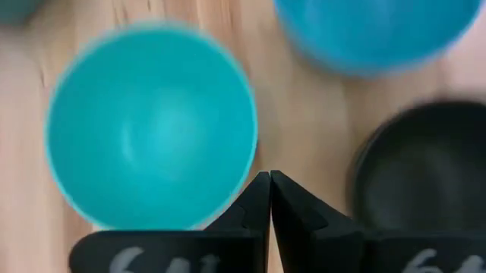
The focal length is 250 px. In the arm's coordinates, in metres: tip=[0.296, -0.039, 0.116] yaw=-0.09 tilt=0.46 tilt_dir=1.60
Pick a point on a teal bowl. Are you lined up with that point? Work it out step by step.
Teal bowl: pixel (150, 127)
Going straight down, the gripper lands at: (264, 173)
Offset right in the picture ≈ -0.106 m
Offset up in the picture ≈ 0.043 m
Picture right, in the arm's axes = (cos(yaw), sin(yaw)) = (cos(-0.09), sin(-0.09)) = (0.996, -0.090)
Picture up, in the arm's axes = (-sin(yaw), cos(yaw)) = (0.090, 0.996)
Move = offset right × picture right + offset up × picture up = -0.106 × (0.996, -0.090) + 0.043 × (0.090, 0.996) = (-0.102, 0.052) m
Goal = tip + move = (0.296, -0.039) + (-0.102, 0.052) = (0.194, 0.013) m
Distance to move = √((-0.102)² + 0.052²) = 0.114 m
Lined up (within 0.02 m)? 0.114 ≥ 0.02, so no
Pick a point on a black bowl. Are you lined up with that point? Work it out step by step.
Black bowl: pixel (418, 178)
Going straight down, the gripper lands at: (264, 173)
Offset right in the picture ≈ 0.128 m
Offset up in the picture ≈ -0.004 m
Picture right, in the arm's axes = (cos(yaw), sin(yaw)) = (cos(-0.09), sin(-0.09)) = (0.996, -0.090)
Picture up, in the arm's axes = (-sin(yaw), cos(yaw)) = (0.090, 0.996)
Move = offset right × picture right + offset up × picture up = 0.128 × (0.996, -0.090) + (-0.004) × (0.090, 0.996) = (0.127, -0.016) m
Goal = tip + move = (0.296, -0.039) + (0.127, -0.016) = (0.423, -0.055) m
Distance to move = √(0.127² + (-0.016)²) = 0.128 m
Lined up (within 0.02 m)? 0.128 ≥ 0.02, so no
